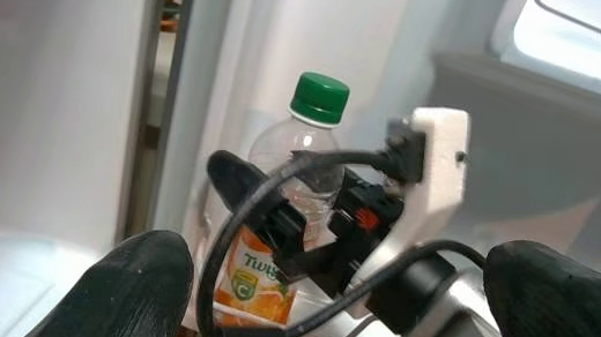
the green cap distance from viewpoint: 25.3 cm
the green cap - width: 2.8 cm
